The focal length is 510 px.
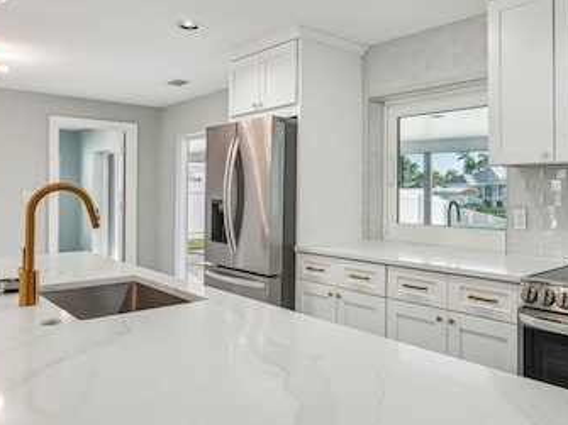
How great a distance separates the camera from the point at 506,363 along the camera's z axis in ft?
6.93

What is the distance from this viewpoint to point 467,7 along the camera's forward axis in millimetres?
2766

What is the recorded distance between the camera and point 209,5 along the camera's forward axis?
3077 millimetres

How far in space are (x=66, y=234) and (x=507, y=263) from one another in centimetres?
746

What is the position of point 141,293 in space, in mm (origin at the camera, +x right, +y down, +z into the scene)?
(-567, 336, 2317)

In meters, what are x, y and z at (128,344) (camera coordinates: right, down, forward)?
(-0.36, 0.31, 1.33)

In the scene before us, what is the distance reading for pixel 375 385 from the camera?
3.19 ft

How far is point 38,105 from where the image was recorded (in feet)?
19.8

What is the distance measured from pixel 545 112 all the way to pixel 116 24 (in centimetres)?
272

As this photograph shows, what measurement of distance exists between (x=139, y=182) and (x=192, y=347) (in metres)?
5.60

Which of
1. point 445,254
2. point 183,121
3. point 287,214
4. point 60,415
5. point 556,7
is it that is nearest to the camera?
point 60,415

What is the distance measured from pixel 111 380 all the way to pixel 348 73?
295cm

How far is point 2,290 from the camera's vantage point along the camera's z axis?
2034 millimetres

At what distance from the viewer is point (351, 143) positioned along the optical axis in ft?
11.9

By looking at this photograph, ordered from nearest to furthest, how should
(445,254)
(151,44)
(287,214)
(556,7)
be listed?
1. (556,7)
2. (445,254)
3. (287,214)
4. (151,44)

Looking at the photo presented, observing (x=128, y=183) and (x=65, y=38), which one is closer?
(x=65, y=38)

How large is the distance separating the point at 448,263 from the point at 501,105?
846mm

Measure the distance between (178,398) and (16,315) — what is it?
927mm

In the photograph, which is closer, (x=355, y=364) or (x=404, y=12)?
(x=355, y=364)

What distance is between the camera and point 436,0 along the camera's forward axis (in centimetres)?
272

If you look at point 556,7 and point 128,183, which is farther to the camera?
point 128,183

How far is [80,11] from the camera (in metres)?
3.31

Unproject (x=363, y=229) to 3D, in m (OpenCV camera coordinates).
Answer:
(0.60, 0.12, 3.71)
